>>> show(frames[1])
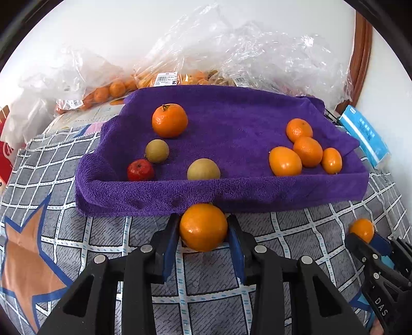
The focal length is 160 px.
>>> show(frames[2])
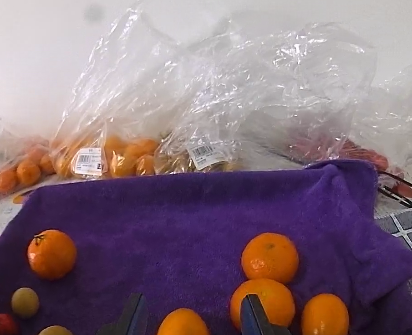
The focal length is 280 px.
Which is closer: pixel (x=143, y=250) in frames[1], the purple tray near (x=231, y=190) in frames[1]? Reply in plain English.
Out of pixel (x=143, y=250) in frames[1] and the purple tray near (x=231, y=190) in frames[1], closest to the camera is pixel (x=143, y=250) in frames[1].
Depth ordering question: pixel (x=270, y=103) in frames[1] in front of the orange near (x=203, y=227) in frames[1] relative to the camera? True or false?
False.
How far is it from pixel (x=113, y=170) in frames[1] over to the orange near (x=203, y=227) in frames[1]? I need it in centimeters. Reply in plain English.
Between pixel (x=113, y=170) in frames[1] and the orange near (x=203, y=227) in frames[1], the distance is 8.8 cm.
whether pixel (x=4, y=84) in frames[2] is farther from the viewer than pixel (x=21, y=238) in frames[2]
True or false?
True.
